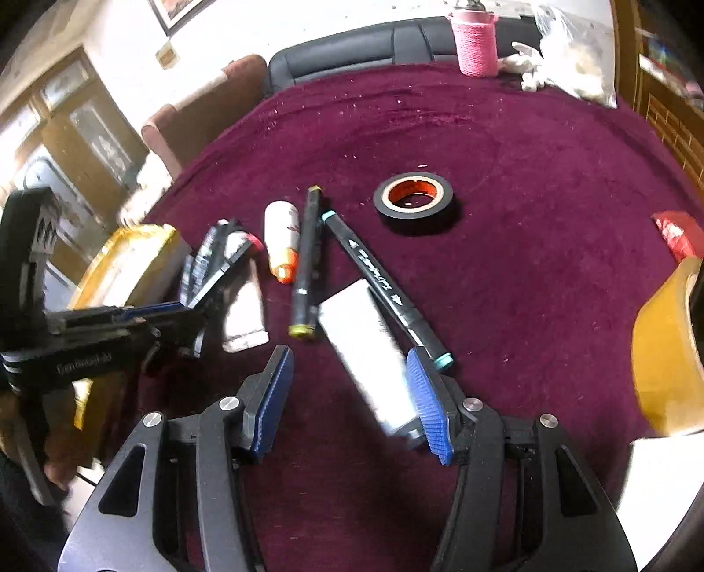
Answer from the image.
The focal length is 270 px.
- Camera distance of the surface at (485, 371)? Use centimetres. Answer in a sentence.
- The camera is 12.3cm from the surface at (485, 371).
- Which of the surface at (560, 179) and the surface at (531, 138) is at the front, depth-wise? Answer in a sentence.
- The surface at (560, 179) is in front.
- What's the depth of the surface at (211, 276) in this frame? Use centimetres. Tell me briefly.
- Depth: 18.9cm.
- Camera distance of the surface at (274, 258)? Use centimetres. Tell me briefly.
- 19.1cm.
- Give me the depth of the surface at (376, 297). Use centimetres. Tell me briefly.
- Somewhere near 16.1cm.
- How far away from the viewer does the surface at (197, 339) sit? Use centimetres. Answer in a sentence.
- I'd say 18.0cm.
